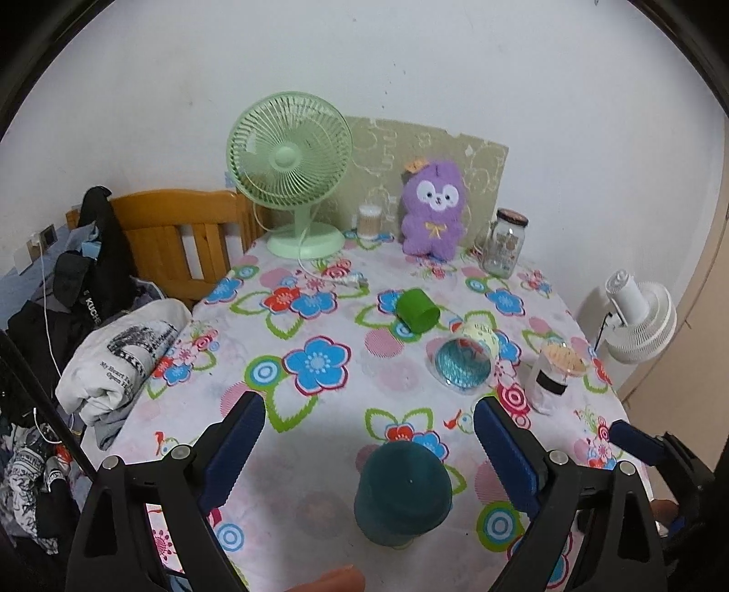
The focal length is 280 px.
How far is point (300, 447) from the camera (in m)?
0.254
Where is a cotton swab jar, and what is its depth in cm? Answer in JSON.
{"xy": [370, 212], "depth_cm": 60.5}
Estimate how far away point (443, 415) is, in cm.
29.8
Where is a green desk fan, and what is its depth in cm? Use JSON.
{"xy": [290, 146], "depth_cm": 36.8}
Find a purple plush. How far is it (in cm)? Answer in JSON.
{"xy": [433, 196], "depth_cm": 53.5}
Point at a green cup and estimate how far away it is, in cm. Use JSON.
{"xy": [416, 309], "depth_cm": 38.0}
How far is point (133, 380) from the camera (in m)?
0.364
